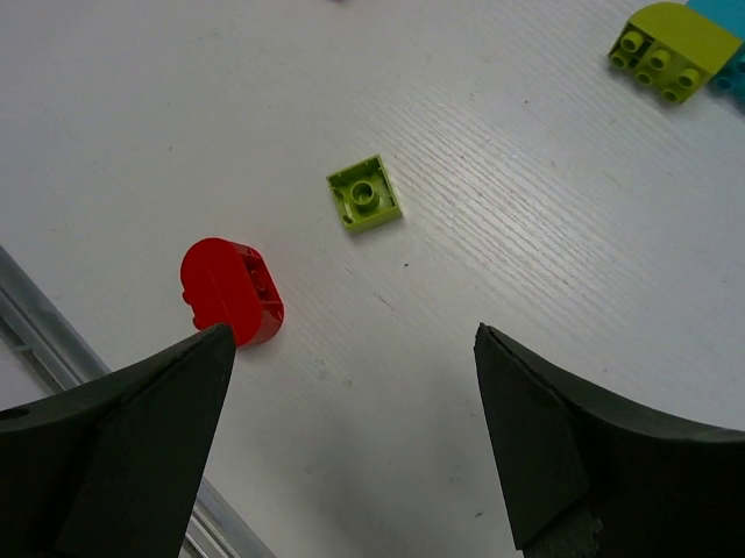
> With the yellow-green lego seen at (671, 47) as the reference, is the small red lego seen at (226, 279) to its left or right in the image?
left
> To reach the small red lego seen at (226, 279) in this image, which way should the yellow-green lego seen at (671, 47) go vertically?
down
